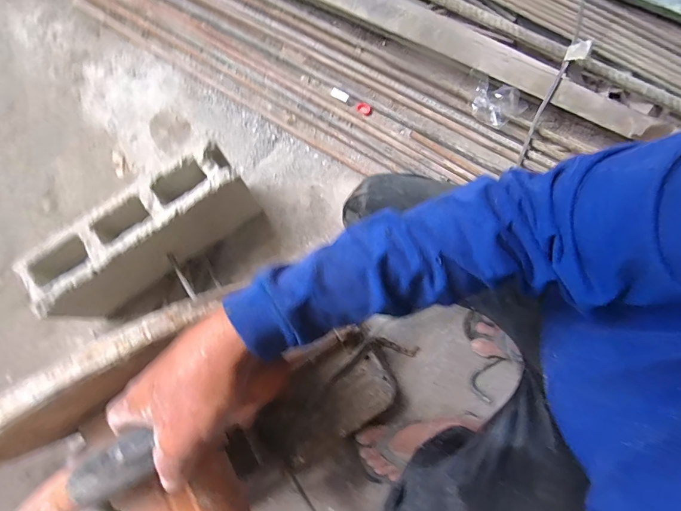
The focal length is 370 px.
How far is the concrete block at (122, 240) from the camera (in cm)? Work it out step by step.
Opposite edges: (31, 308), (234, 171)
Real size: about 46.6 cm
Apparent size = sqrt((234 - 31)^2 + (308 - 171)^2) = 245 px
Depth = focal length * real size / apparent size = 370 * 46.6 / 245 = 70.4 cm
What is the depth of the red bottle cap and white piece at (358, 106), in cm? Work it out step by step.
Opposite edges: (331, 89), (372, 113)
Real size: about 10.9 cm
Apparent size = sqrt((372 - 331)^2 + (113 - 89)^2) = 48 px
Depth = focal length * real size / apparent size = 370 * 10.9 / 48 = 84.0 cm
